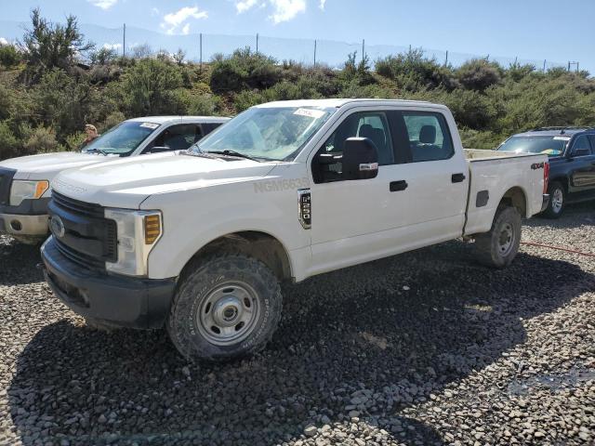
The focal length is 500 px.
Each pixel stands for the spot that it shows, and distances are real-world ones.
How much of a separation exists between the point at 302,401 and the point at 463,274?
3.46m

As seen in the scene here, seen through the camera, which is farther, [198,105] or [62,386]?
[198,105]

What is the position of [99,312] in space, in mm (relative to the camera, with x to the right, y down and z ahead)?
(-1328, 600, 3350)

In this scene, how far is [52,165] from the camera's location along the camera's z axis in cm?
607

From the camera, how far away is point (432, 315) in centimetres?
485

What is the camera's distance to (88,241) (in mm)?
3457

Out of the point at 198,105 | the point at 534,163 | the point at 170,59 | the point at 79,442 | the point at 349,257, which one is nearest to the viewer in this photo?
the point at 79,442

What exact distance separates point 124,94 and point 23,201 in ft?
39.4

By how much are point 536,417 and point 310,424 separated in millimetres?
1485

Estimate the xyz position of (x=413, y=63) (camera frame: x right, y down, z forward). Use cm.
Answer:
(649, -894, 2806)

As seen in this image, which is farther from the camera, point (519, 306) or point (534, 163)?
point (534, 163)

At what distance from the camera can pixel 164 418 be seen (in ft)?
10.2

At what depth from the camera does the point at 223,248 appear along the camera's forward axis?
12.4 feet

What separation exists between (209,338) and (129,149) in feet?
13.2

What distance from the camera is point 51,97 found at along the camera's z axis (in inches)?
610

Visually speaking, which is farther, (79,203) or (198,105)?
(198,105)

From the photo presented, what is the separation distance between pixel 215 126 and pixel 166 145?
2.93 ft

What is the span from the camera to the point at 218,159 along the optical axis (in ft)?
13.9

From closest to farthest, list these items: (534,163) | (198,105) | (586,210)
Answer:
(534,163) < (586,210) < (198,105)

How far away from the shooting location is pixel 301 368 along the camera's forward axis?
3750mm

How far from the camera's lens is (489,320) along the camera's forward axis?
15.8 feet

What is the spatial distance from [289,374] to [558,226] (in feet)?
25.7

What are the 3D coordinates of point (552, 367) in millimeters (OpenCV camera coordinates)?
(2010, 1139, 3943)
